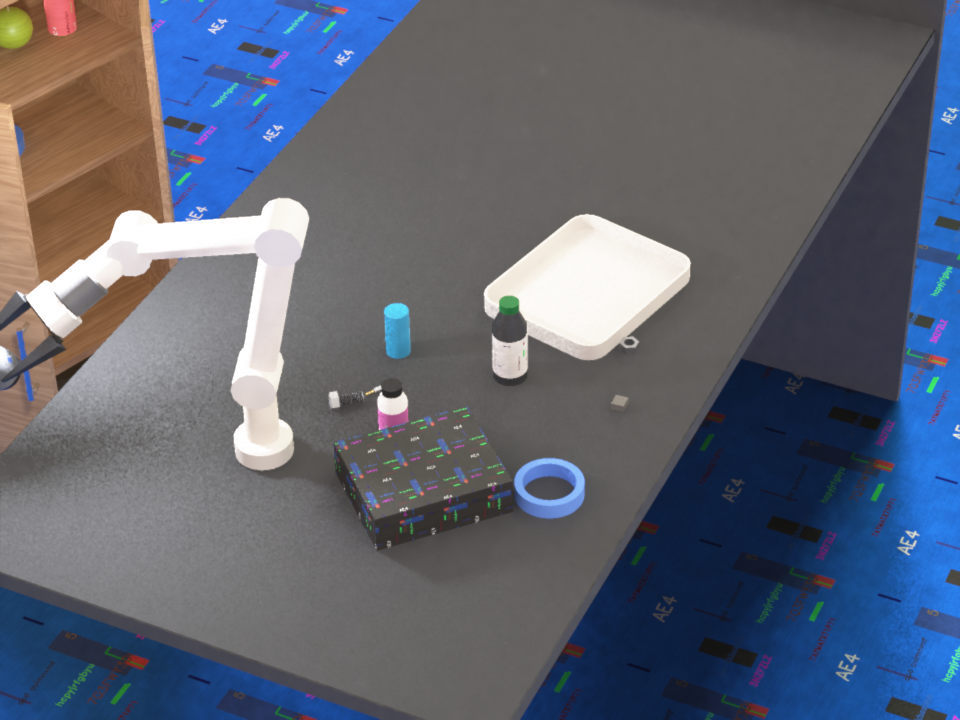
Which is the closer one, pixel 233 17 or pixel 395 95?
pixel 395 95

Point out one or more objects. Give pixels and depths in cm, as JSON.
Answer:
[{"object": "bottle", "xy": [392, 404], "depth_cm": 353.5}]

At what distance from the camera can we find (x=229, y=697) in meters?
4.373

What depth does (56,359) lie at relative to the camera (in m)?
4.756

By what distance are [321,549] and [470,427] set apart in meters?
0.281

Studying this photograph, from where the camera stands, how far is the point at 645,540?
466.1cm

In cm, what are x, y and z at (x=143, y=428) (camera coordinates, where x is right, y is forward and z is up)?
(-49.0, 361.3, -10.0)

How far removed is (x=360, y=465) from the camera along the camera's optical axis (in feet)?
11.330

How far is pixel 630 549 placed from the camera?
182.79 inches

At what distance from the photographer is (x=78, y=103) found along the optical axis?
4.704 metres

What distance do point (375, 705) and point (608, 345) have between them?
775 millimetres

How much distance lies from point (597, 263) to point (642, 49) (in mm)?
629

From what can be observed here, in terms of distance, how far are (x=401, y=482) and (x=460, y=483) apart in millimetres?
82

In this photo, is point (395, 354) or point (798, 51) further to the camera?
point (798, 51)

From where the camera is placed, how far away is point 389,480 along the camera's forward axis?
11.249 ft

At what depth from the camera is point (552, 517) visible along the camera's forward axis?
345.1 centimetres

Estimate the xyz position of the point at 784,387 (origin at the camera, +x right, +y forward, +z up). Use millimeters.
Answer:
(613, 4995, -55)

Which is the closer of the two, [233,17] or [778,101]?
[778,101]
